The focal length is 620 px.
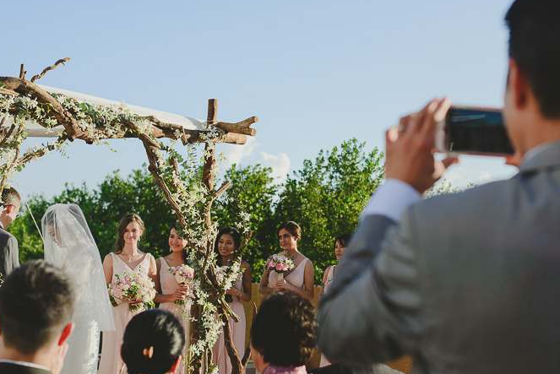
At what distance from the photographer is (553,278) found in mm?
856

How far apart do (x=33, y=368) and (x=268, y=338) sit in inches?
50.8

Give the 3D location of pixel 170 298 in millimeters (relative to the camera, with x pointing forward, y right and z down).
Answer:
(7476, -1312, 1338)

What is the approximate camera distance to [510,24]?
1032mm

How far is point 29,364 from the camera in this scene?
2.07 m

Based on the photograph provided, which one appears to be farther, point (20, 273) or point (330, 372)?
point (330, 372)

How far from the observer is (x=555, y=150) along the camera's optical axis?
37.6 inches

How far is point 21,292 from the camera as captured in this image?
2.14m

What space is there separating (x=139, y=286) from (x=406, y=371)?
4281 millimetres

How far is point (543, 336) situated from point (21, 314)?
1793 mm

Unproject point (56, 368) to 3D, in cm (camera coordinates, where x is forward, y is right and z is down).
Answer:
(218, -77, 63)

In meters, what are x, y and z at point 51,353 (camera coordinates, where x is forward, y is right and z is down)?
(2.15, -0.77, 0.57)

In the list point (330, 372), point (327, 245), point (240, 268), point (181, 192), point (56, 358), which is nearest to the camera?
point (56, 358)

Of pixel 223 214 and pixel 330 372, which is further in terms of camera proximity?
pixel 223 214

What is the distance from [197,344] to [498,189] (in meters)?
6.04

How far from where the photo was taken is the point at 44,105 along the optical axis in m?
5.45

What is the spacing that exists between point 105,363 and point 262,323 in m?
4.62

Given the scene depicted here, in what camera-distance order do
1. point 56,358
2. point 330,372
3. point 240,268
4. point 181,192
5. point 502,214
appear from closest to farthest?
point 502,214, point 56,358, point 330,372, point 181,192, point 240,268

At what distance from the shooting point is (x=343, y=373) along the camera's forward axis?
3.50 m

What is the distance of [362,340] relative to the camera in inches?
37.6

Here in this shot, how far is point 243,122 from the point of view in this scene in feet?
23.3

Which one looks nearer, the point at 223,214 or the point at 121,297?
the point at 121,297

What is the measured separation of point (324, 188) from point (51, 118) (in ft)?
72.0
